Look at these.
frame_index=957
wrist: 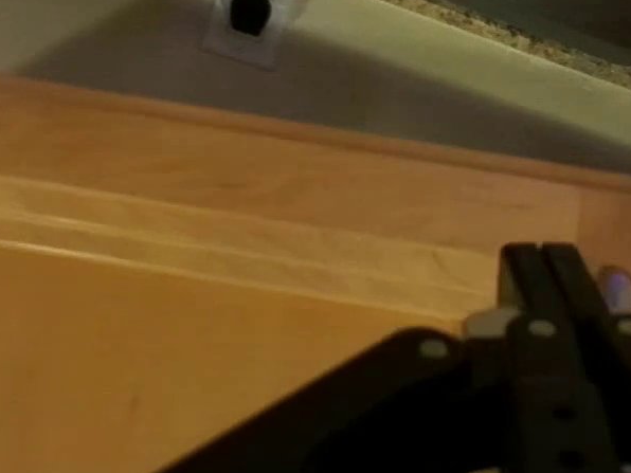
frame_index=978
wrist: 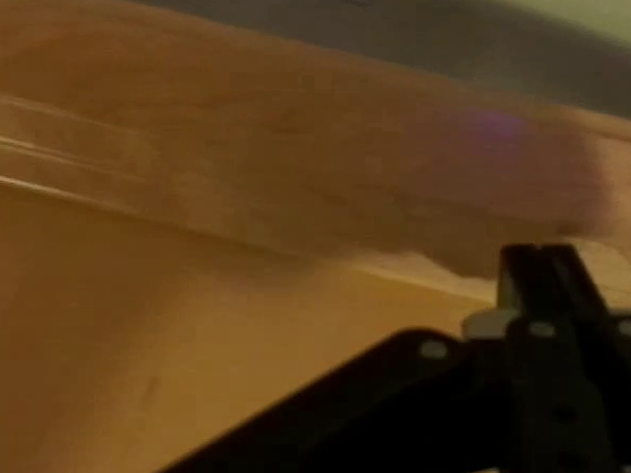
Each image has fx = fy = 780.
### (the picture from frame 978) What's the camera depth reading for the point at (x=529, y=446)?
8.9 cm

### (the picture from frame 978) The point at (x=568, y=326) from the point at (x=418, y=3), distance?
57.4 cm

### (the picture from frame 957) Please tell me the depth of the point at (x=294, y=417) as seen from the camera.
10.4 cm

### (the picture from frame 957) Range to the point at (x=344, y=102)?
74.8 cm

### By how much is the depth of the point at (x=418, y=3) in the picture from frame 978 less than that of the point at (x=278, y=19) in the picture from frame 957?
10.5 cm

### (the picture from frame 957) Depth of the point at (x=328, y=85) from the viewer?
75.0 cm

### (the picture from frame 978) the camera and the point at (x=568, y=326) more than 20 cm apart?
no

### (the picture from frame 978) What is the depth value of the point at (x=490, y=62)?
64.8 cm

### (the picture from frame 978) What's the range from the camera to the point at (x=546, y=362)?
11.2 cm

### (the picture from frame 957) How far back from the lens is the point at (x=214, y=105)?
71.5 cm

